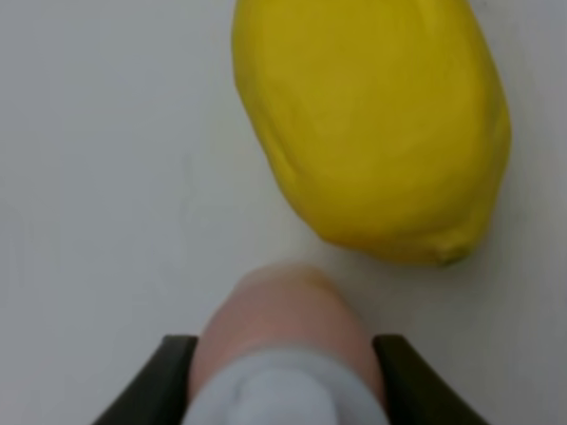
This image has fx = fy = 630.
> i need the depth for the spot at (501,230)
Maybe 0.181 metres.
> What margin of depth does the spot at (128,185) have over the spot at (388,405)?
0.086 metres behind.
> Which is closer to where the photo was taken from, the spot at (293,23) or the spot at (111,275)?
It looks like the spot at (293,23) is nearer.
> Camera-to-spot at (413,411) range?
0.093 metres, roughly.
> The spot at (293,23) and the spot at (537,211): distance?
About 0.093 metres apart.
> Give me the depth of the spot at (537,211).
The spot at (537,211) sits about 0.181 metres away.
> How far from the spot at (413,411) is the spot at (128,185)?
Just about 0.124 metres.
